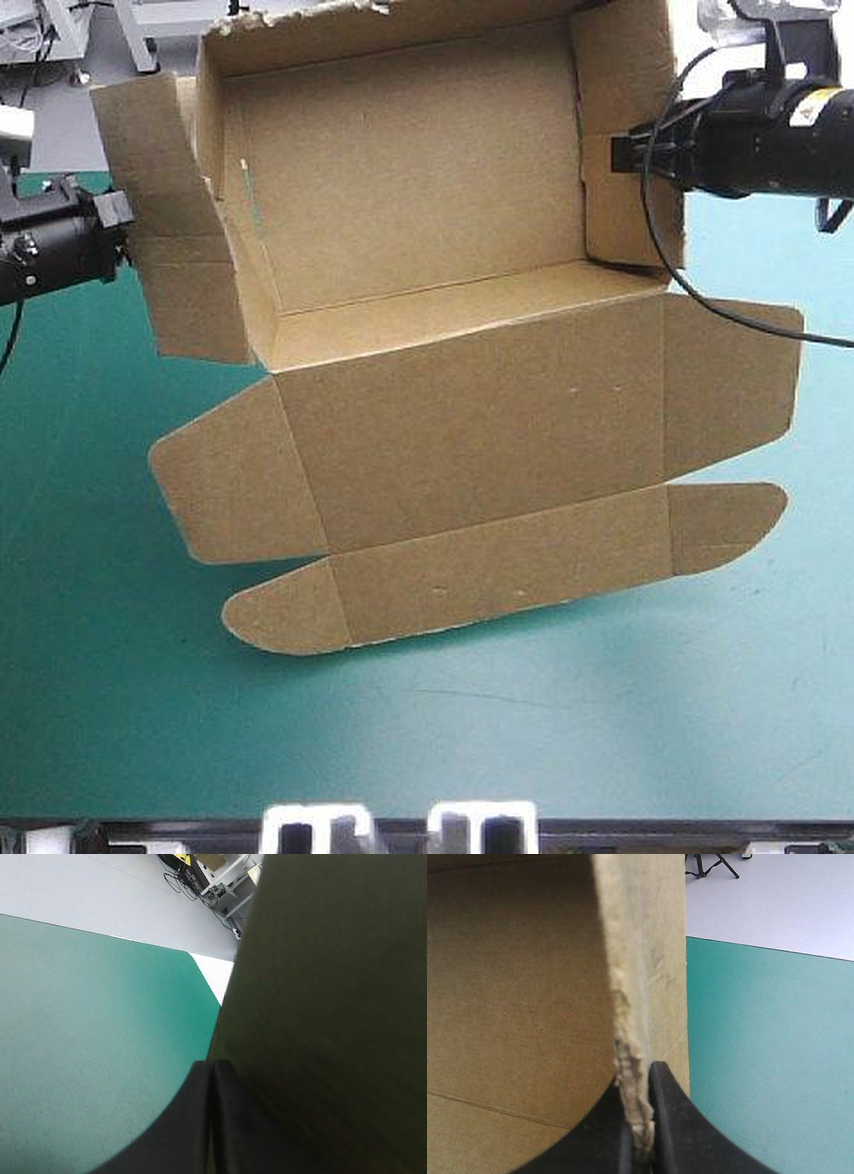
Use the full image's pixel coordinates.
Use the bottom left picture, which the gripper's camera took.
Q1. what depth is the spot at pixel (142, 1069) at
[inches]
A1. approximately 21.4 inches

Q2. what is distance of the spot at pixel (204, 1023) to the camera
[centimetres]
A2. approximately 78.9 centimetres

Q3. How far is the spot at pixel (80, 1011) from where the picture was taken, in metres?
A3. approximately 0.504 metres

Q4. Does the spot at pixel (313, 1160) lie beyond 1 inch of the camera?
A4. yes

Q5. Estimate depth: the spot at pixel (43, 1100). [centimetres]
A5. approximately 38.7 centimetres

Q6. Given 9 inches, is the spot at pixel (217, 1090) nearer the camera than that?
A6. yes

